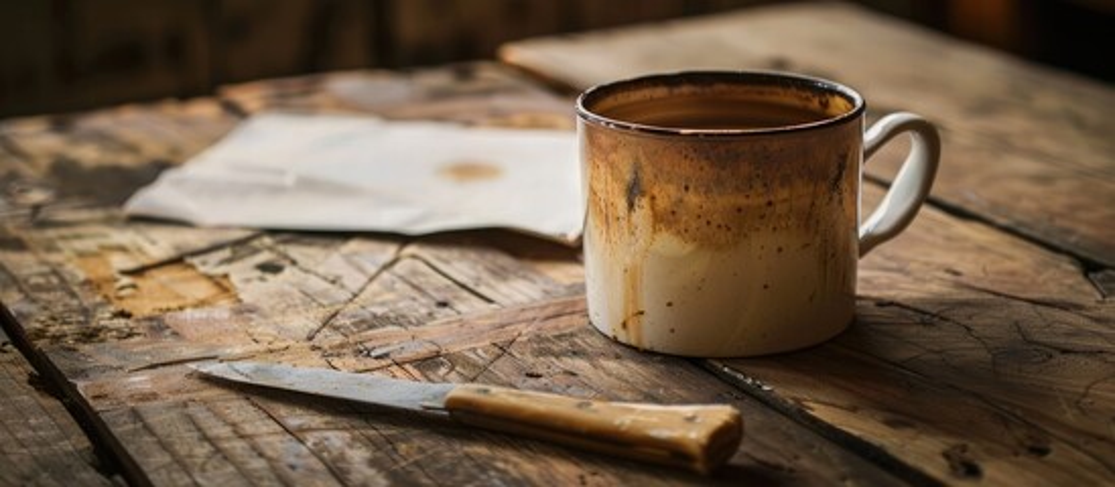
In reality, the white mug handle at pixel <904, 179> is 2.4 cm wide.
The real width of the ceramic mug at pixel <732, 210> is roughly 11.3 cm.
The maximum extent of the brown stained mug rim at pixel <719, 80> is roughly 9.5 cm.
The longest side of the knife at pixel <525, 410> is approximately 16.0 cm.
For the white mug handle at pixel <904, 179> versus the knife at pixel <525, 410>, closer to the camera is the knife.
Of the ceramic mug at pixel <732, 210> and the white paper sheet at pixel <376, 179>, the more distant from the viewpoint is the white paper sheet.
